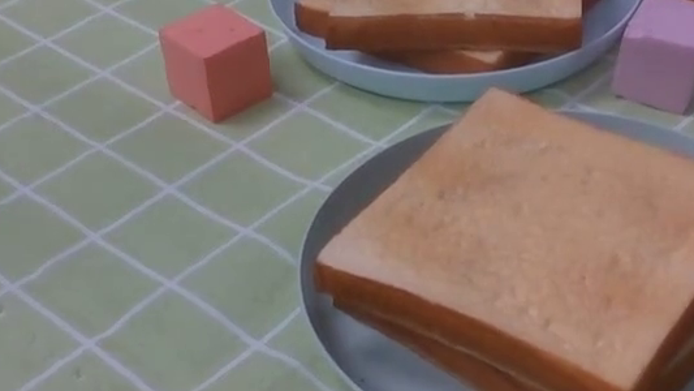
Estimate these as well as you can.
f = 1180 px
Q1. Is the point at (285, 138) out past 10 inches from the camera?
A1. Yep.

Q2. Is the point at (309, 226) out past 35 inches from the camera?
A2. Nope.

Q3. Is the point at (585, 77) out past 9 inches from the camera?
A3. Yep.

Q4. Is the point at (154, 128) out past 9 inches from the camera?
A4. Yep.

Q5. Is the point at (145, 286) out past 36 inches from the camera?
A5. Nope.

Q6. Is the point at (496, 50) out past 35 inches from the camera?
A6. Nope.

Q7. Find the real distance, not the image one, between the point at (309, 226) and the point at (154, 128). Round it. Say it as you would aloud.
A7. Five inches.

